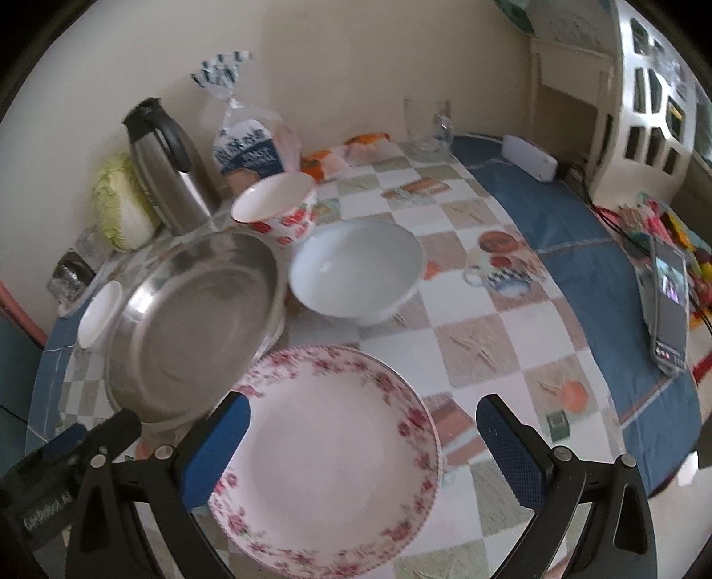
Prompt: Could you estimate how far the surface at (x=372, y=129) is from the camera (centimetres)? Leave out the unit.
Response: 47.7

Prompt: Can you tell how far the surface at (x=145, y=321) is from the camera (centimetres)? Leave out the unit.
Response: 25.5

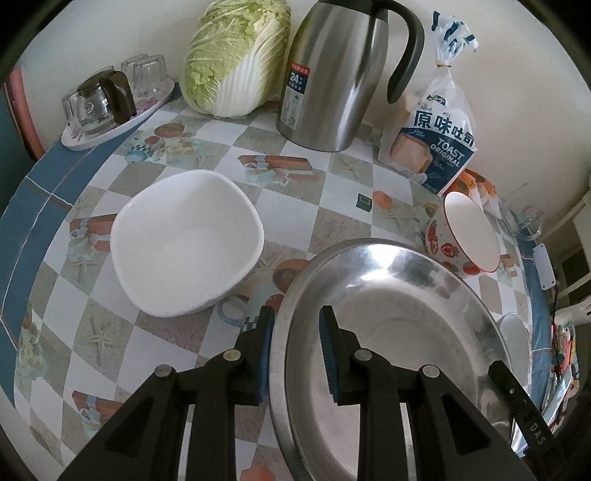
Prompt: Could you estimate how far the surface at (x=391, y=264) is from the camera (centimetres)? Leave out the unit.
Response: 18.4

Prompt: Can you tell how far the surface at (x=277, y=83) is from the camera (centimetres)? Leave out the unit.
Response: 27.5

